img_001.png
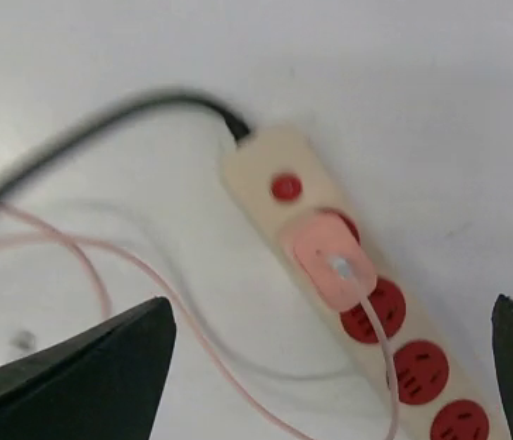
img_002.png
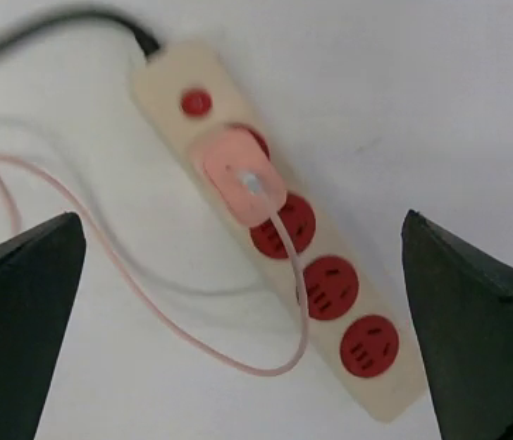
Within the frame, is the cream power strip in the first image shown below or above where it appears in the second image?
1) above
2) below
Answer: 2)
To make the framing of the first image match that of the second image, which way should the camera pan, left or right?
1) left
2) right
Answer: 2)
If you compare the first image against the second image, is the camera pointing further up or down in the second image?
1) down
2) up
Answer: 1)
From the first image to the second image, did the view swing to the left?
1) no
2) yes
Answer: 1)
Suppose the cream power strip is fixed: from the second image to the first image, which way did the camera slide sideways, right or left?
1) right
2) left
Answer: 2)
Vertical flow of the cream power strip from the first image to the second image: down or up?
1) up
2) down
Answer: 1)
